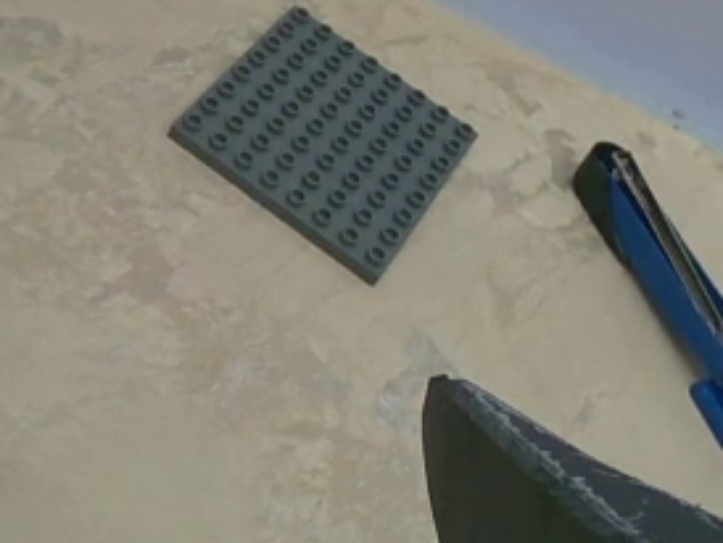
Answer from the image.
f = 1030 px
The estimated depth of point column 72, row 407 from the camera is 415 mm.
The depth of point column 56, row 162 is 473 mm.
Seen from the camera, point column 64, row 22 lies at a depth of 520 mm.
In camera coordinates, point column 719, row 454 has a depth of 548 mm.
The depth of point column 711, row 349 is 557 mm.
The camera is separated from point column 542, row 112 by 635 mm.
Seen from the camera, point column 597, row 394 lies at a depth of 537 mm.
